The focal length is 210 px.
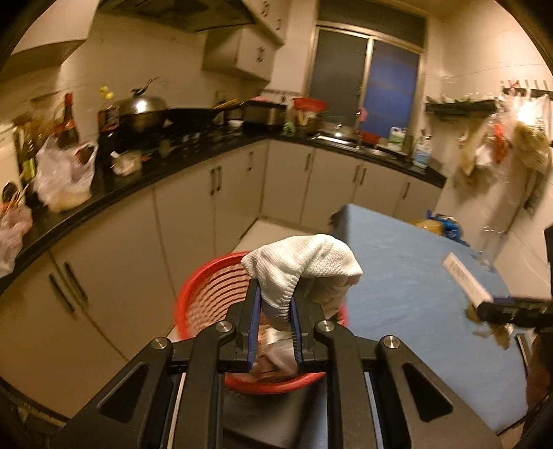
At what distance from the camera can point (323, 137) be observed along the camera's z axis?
1677 mm

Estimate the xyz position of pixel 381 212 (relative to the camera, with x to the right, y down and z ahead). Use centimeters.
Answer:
(84.4, -14.3, 152.6)

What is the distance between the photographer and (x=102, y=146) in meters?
0.468

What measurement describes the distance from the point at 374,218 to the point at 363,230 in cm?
11.7

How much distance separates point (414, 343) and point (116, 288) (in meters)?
0.758

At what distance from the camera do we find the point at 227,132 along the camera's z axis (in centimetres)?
125.4

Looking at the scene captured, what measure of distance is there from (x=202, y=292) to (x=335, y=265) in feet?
0.702

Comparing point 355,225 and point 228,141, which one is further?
point 228,141

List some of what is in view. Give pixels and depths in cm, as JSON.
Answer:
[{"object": "blue table", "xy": [414, 276], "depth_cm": 41.0}, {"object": "white rag", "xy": [304, 266], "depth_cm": 10.7}, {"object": "red bin", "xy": [200, 304], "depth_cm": 26.0}, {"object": "black counter", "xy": [138, 182], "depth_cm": 50.1}]

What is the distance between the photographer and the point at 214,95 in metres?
1.462

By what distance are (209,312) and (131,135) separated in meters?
0.782

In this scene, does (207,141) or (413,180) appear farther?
(413,180)

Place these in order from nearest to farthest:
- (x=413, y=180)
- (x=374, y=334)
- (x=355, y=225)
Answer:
(x=374, y=334), (x=355, y=225), (x=413, y=180)

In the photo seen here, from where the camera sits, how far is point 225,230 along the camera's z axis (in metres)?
1.263

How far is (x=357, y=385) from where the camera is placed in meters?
0.046

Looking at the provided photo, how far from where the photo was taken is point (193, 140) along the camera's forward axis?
3.028 feet

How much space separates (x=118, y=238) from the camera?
48.2 centimetres

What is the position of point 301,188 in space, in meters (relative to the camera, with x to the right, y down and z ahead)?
(0.213, -0.334, 1.645)
